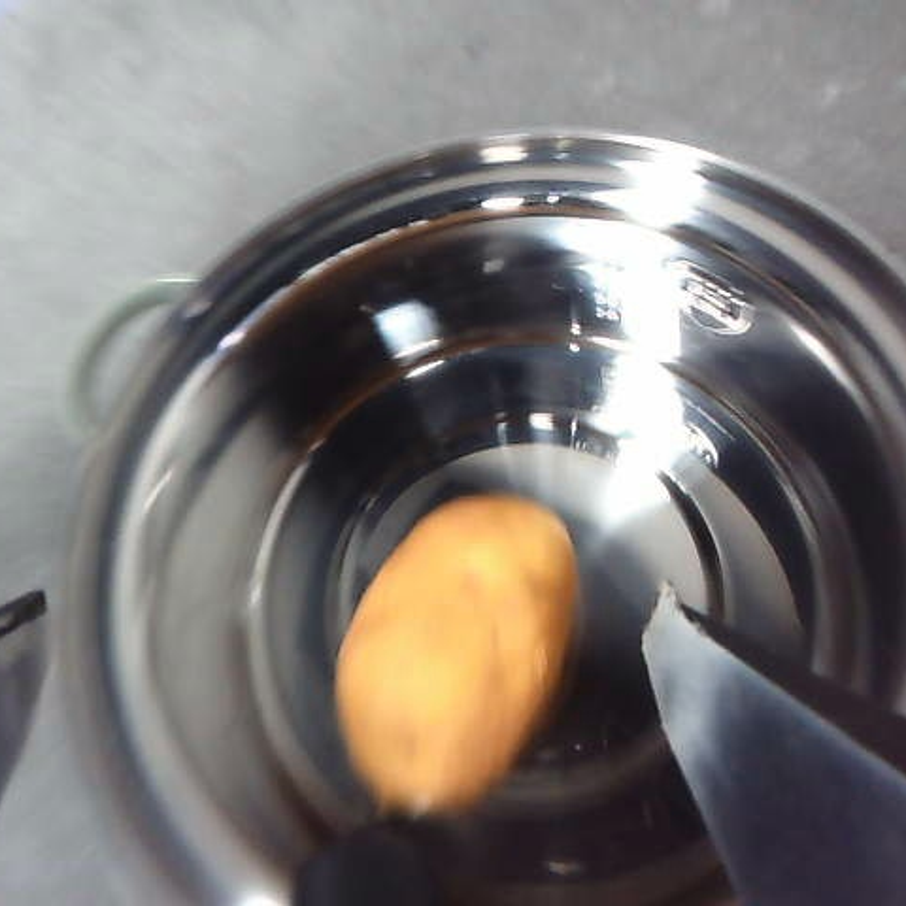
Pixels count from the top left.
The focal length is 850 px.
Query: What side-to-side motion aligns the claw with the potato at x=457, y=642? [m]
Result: Just about 0.029 meters right.
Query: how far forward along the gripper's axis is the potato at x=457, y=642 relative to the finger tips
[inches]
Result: Still 3.2 inches.
